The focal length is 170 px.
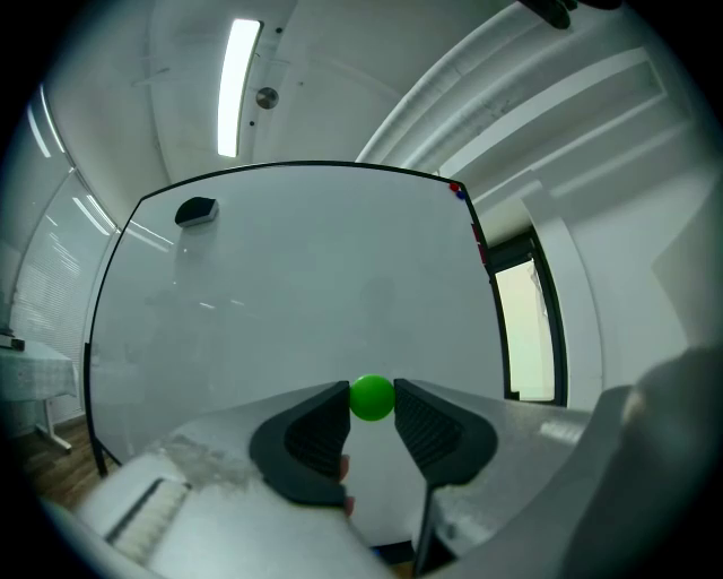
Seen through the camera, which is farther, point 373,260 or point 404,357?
point 373,260

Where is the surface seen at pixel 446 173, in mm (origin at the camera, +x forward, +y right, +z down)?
(658, 385, -557)

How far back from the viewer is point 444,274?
318mm

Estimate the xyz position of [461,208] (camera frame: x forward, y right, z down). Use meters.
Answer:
(0.391, 0.257, -0.223)

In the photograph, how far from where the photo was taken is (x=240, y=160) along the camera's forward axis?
1.55 meters

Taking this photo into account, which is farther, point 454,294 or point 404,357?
point 454,294

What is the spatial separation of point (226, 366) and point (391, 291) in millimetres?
305

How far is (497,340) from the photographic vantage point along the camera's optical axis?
0.29 meters

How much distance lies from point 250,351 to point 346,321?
162 millimetres

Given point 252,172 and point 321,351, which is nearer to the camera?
point 321,351

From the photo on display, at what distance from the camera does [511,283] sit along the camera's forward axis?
70.2 cm

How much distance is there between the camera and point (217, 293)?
25.2 centimetres

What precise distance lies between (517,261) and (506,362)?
0.67 meters

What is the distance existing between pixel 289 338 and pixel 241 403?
13.4 cm

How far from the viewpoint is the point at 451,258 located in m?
0.33

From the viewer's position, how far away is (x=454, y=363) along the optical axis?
0.870 feet

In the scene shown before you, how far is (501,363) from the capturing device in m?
0.27

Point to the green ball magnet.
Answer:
[373, 398]
